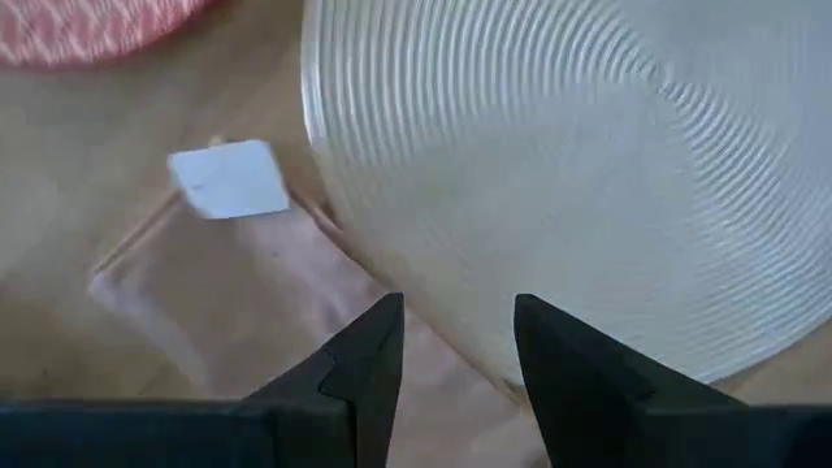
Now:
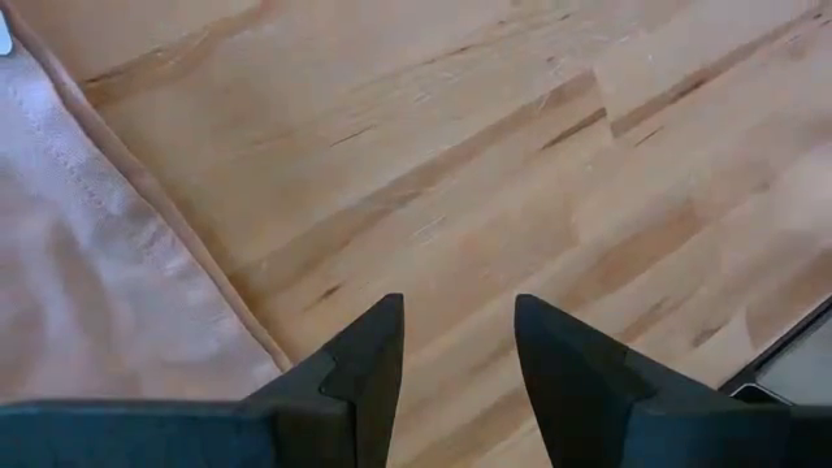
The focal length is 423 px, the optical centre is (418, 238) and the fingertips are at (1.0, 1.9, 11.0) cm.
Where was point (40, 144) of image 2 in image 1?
[313, 259]
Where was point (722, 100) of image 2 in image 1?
out of view
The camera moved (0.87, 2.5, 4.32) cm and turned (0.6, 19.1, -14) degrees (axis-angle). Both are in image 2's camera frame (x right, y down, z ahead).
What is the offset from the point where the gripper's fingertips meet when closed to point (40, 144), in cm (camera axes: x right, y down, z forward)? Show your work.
Same point in image 1: (313, 259)
Lens distortion: small
Without the rotation = (313, 259) rotated by (-0.6, -19.1, 14) degrees = (141, 218)
Disparity in x = 141 - 40 = 101 px
Pixels from centre = 141 - 418 = -277 px
Depth = (focal length * move right - pixels from centre * move ahead) / disparity = (423 * 0.87 - (-277) * 4.32) / 101 = (368.01 - (-1196.64)) / 101 = 1564.65 / 101 = 15.5 cm
Right of the camera ~ -14.1 cm
Down from the camera ~ -3.5 cm
From the fingertips = (right, down, depth) - fingertips = (-14.1, -3.5, 15.5) - (1.0, 1.9, 11.0) = (-15.1, -5.4, 4.5) cm
Between the fingers? no
